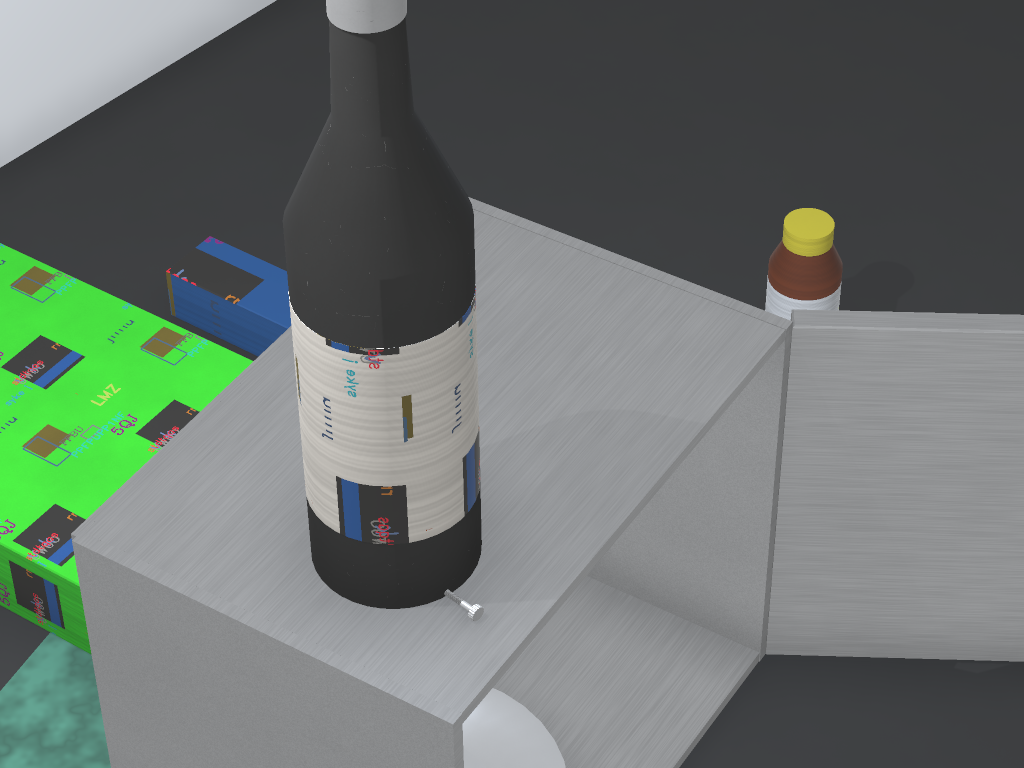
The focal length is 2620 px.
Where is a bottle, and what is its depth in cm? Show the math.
Location: (384, 331)
Edges: (290, 306), (475, 301)
Apparent size = √((475 - 290)² + (306 - 301)²) = 185 px
True size ≈ 7.4 cm
Depth = focal length × true size / apparent size = 2620 × 7.4 / 185 = 104.8 cm
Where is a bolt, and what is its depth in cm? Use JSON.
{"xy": [472, 610], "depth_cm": 112.7}
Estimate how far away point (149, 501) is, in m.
1.188
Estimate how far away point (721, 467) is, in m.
1.357
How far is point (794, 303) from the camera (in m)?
1.570
